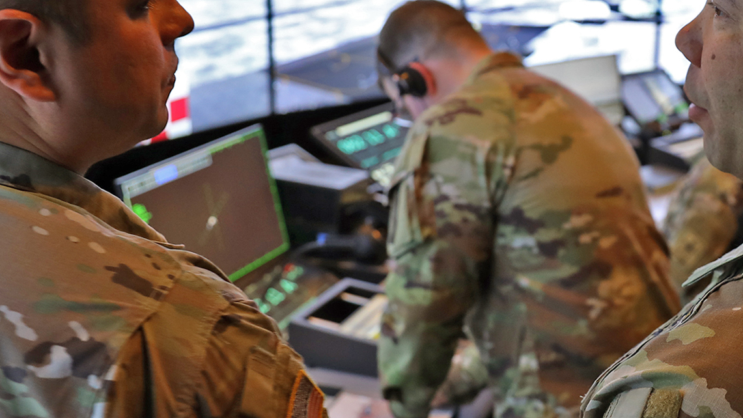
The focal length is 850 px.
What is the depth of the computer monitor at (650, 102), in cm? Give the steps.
Opposite edges: (622, 102), (688, 102)
True span ≈ 30.0 cm
Span in the image = 688 - 622 = 66 px
Distance = focal length * true span / span in the image = 850 * 30.0 / 66 = 386.4 cm
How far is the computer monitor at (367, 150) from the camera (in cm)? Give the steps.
Opposite edges: (312, 127), (391, 178)
True span ≈ 32.4 cm
Span in the image = sqrt((391 - 312)^2 + (178 - 127)^2) = 94 px
Distance = focal length * true span / span in the image = 850 * 32.4 / 94 = 293.0 cm
